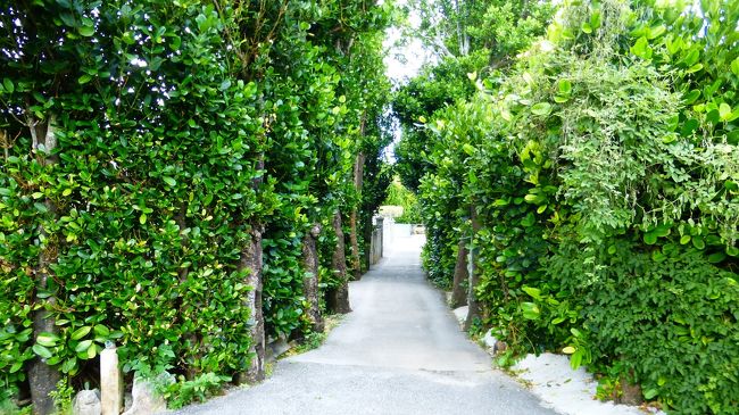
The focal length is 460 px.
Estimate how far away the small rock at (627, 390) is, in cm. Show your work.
Edge pixels: (616, 399), (642, 399)
Physical span: about 23.4 cm
Apparent span = 642 - 616 = 26 px
Distance from the camera = focal length * physical span / apparent span = 460 * 23.4 / 26 = 414.0 cm
